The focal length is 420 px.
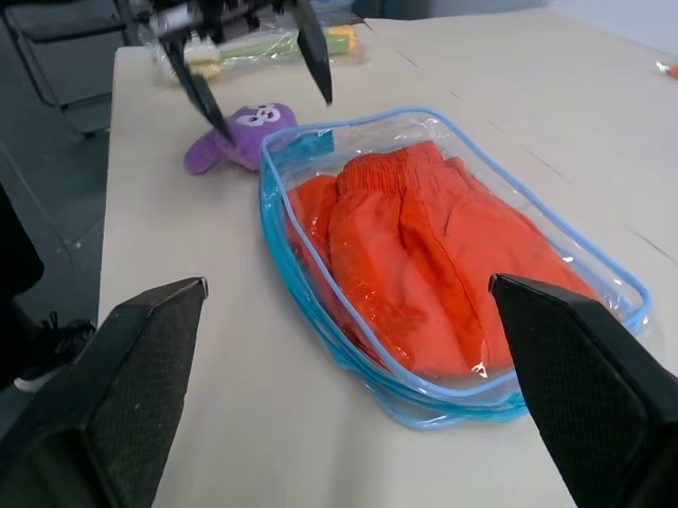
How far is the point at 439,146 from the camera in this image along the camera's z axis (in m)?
0.386

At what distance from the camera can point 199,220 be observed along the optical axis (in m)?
0.314

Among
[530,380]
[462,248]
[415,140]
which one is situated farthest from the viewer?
[415,140]

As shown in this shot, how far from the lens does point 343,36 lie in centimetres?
55.7

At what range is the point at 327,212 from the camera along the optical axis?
287 millimetres

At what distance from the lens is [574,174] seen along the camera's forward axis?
0.363 m

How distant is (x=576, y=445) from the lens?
0.226 ft

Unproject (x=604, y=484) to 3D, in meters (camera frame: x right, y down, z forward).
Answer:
(0.041, 0.035, 0.063)

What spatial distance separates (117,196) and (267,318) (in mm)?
183

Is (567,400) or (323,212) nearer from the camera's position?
(567,400)

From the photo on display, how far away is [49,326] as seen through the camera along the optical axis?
37.44 inches

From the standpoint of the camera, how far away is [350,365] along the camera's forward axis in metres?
0.218

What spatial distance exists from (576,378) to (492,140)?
375mm

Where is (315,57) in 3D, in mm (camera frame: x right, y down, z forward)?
(-14, -137, 287)

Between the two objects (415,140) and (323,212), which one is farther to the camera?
(415,140)

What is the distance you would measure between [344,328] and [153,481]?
154 mm

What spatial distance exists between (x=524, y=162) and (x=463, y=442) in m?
0.271
